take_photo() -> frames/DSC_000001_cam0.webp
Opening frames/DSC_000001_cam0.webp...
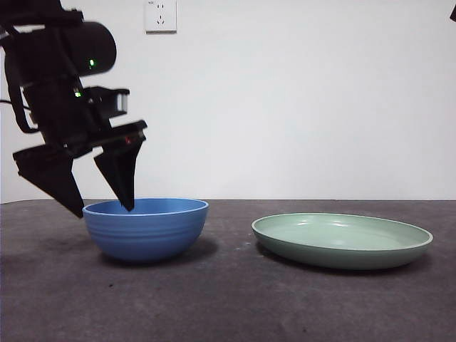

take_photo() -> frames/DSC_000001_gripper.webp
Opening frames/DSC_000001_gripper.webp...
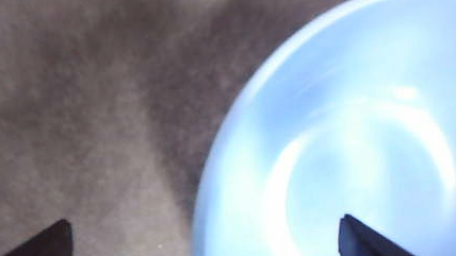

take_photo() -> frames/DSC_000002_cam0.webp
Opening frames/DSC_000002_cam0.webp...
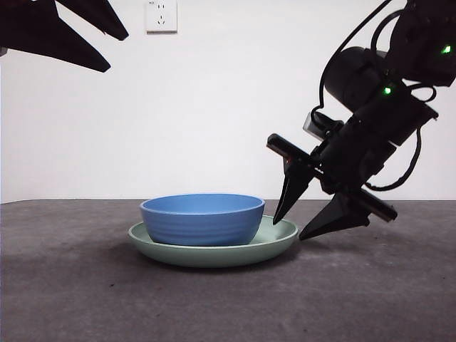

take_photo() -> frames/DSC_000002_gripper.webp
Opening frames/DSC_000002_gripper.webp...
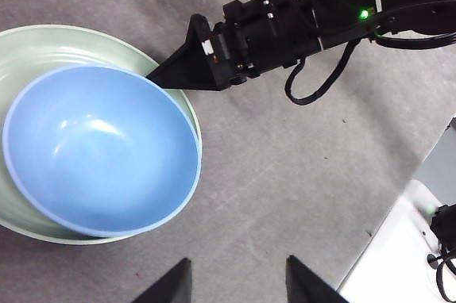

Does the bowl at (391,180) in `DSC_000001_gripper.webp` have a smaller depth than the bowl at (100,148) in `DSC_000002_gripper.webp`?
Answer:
yes
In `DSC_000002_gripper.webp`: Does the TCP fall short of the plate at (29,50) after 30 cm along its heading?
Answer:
no
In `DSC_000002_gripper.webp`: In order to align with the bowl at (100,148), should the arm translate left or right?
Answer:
left
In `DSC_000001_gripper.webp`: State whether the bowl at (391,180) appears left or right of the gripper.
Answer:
right
